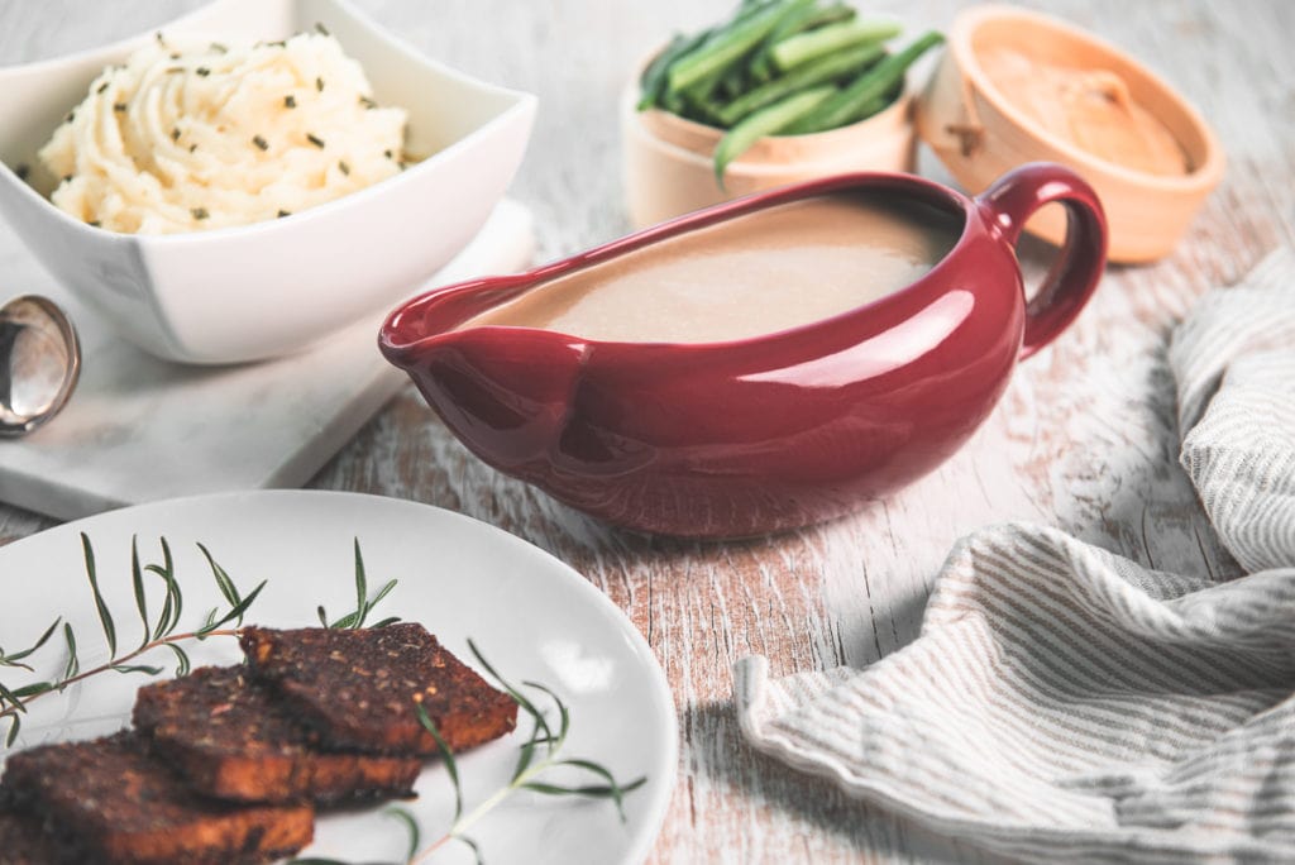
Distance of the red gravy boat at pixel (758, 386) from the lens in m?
0.551
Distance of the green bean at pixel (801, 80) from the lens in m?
0.773
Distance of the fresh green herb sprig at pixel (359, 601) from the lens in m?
0.536
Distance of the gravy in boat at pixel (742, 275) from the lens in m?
0.594
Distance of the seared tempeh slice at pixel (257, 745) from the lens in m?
0.480
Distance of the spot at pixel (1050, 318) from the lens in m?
0.638
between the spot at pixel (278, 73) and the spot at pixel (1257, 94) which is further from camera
spot at pixel (1257, 94)
